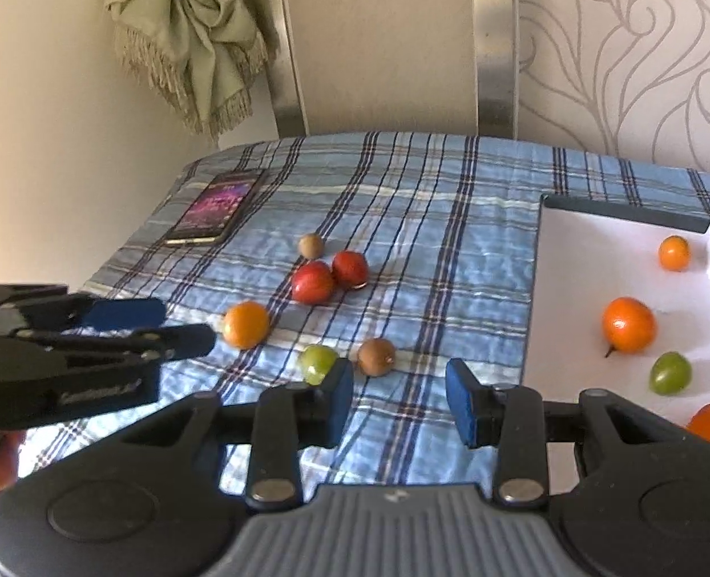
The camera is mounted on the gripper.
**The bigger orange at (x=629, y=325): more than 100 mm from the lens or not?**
yep

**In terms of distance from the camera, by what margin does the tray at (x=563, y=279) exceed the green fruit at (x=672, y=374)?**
107 mm

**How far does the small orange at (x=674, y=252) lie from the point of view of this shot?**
276 mm

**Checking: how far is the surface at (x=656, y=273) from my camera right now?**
289 mm

